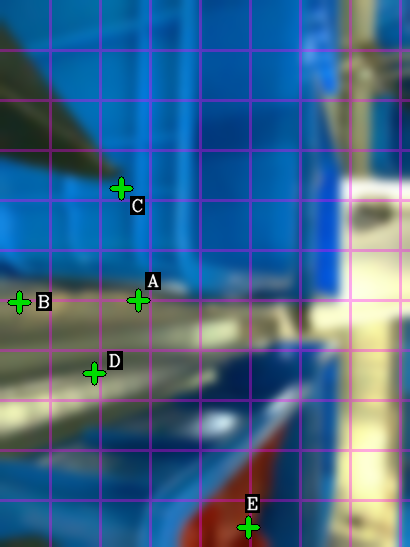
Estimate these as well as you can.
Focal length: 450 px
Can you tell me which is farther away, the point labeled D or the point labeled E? point labeled E
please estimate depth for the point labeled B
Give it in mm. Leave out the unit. 319
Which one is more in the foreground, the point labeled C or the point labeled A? point labeled C
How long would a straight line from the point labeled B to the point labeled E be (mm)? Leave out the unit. 436
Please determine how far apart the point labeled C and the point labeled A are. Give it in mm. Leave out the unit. 234
